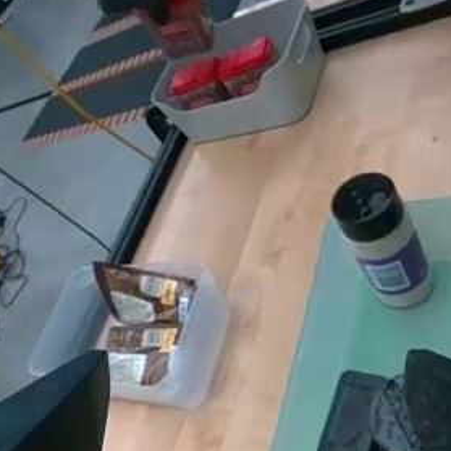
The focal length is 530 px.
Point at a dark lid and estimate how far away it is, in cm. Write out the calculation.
Position in the image: (367, 207)
Opposite edges: (352, 177), (382, 237)
Span in pixels = √((382 − 352)² + (237 − 177)²) = 67 px
Actual span ≈ 4.6 cm
Distance = focal length × actual span / span in pixels = 530 × 4.6 / 67 = 36.4 cm
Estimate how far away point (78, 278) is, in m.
0.570
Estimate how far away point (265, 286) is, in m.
0.506
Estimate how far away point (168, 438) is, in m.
0.469
